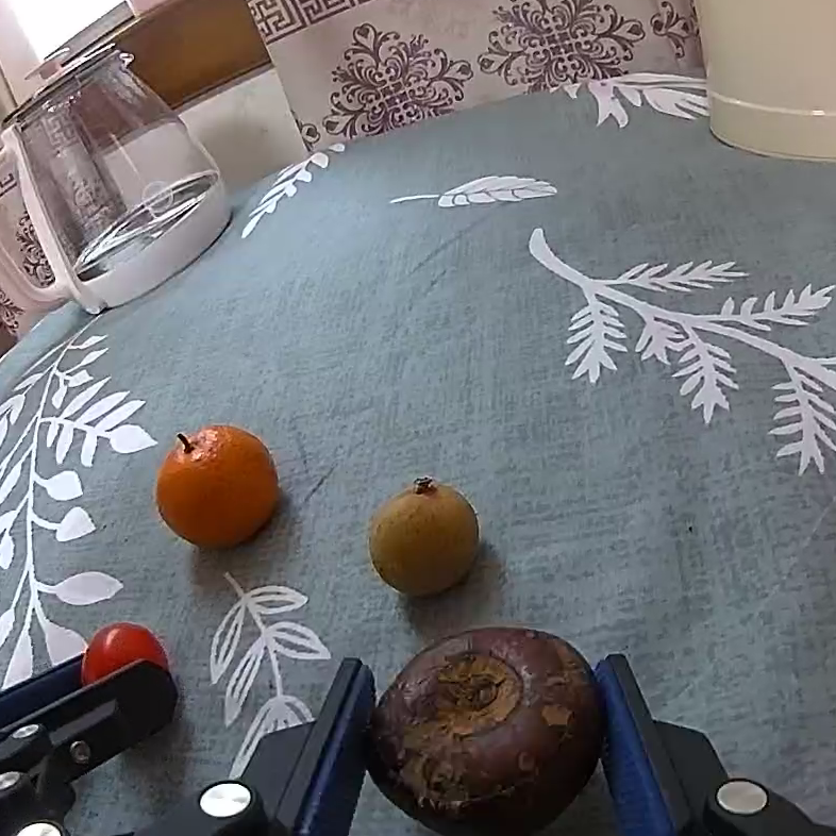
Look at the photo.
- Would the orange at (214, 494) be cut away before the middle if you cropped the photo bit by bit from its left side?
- Yes.
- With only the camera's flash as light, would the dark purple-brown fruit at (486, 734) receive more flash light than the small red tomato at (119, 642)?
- Yes.
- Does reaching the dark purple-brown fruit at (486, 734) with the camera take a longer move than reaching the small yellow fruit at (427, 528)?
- No.
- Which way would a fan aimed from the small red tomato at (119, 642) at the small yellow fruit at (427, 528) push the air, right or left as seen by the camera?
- Right.
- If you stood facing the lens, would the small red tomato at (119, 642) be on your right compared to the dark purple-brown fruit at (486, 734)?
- Yes.
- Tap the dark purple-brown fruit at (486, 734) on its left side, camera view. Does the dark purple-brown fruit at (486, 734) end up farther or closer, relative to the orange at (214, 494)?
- Farther.
